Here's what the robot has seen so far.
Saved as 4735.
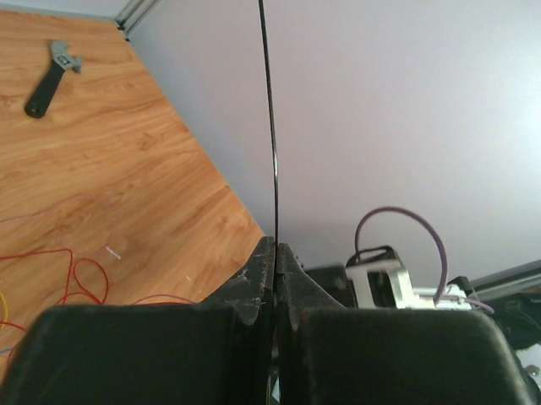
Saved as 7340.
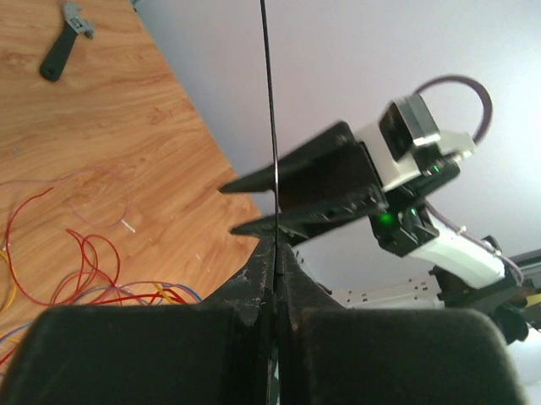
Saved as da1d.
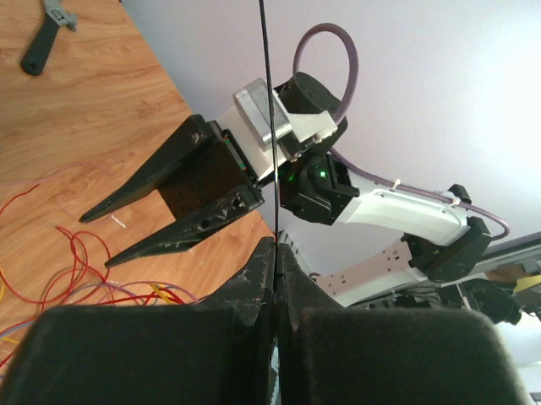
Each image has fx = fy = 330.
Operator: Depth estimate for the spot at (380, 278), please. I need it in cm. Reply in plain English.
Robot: Around 52.3 centimeters.
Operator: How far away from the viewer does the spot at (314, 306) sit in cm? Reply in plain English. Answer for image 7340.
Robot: Estimated at 7.8 centimeters.
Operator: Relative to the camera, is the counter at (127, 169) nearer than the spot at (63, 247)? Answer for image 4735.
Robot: no
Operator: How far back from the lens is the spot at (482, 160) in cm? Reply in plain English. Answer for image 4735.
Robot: The depth is 71.7 centimeters.
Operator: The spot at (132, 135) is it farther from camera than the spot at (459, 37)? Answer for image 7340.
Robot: no
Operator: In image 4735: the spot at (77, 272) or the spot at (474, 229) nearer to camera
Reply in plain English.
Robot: The spot at (77, 272) is nearer the lens.
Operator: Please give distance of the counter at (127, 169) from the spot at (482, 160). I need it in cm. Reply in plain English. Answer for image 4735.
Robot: It's about 73.0 centimeters.
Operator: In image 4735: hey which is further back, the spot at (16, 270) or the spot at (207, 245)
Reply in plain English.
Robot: The spot at (207, 245), it's more distant.
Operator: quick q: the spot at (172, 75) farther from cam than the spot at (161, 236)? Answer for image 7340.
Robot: yes
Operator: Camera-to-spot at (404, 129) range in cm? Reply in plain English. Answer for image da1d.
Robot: About 76.8 centimeters.
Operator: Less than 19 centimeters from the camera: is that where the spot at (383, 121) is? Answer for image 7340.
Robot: no
